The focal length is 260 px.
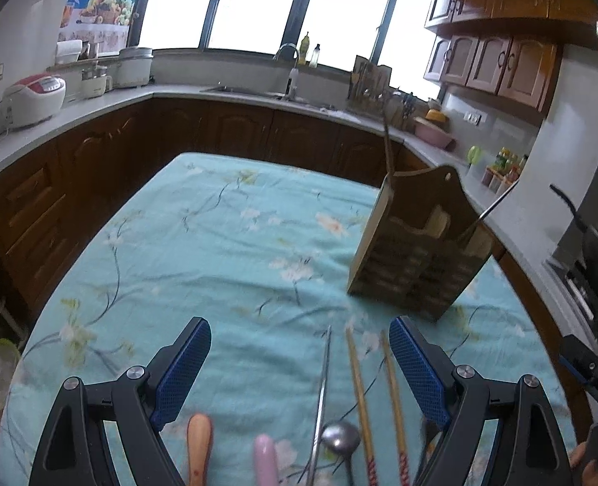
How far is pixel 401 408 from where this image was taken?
0.190 m

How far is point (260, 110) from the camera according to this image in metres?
1.148

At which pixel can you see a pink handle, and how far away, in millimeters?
(266, 468), 132 millimeters

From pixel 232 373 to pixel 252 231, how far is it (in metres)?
0.221

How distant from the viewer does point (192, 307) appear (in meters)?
0.240

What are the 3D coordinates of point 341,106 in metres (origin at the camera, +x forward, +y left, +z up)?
(1.613, -0.288, 0.927)

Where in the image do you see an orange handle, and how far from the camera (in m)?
(199, 452), 0.128 m

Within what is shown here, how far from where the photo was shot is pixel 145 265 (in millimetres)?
268

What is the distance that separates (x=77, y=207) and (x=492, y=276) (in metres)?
1.235

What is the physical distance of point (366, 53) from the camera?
4.765 feet

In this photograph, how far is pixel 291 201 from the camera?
473mm

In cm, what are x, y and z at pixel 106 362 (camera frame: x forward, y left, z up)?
(16.2, 16.2, -10.0)

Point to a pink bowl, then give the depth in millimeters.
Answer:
[433,132], 1452 millimeters

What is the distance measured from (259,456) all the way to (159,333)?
13.5 cm

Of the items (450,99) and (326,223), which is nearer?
(326,223)

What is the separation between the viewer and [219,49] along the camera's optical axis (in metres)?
1.439

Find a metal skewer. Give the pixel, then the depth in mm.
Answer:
(320, 402), 187 mm

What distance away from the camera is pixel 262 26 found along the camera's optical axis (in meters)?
1.398

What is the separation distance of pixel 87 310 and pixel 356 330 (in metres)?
0.280

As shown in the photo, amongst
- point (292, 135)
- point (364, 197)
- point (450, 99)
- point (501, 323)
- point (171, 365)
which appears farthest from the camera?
point (450, 99)

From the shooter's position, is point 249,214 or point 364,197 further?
point 364,197

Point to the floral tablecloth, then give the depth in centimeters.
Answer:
(213,235), 34.9 centimeters

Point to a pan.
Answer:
[597,256]
